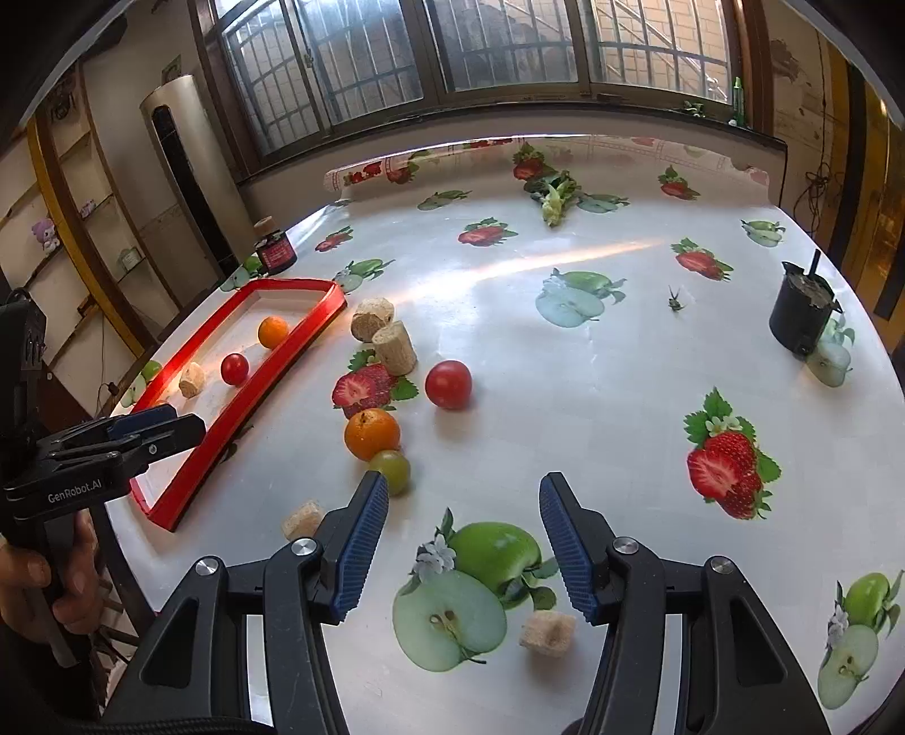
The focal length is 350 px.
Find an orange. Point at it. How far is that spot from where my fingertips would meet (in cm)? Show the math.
Where the fingertips would meet: at (464, 485), depth ≈ 12.9 cm
Orange: at (372, 432), depth ≈ 20.5 cm
Ahead = object depth − fingertip depth = 20.5 − 12.9 = 7.6 cm
Right of the fingertips ≈ -5.5 cm
Down from the fingertips ≈ -1.0 cm
Distance = √(ahead² + right² + down²) = √(7.6² + (-5.5)² + (-1.0)²) = 9.4 cm
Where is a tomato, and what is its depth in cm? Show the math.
Pixel: (447, 386)
Opposite edges: (443, 407), (453, 360)
Apparent size = √((453 − 443)² + (407 − 360)²) = 48 px
Real size ≈ 3.2 cm
Depth = focal length × real size / apparent size = 350 × 3.2 / 48 = 23.3 cm
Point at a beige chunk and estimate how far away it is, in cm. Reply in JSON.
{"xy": [548, 631], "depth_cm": 11.9}
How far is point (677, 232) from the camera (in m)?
0.35
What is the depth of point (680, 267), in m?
0.30
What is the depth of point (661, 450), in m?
0.18
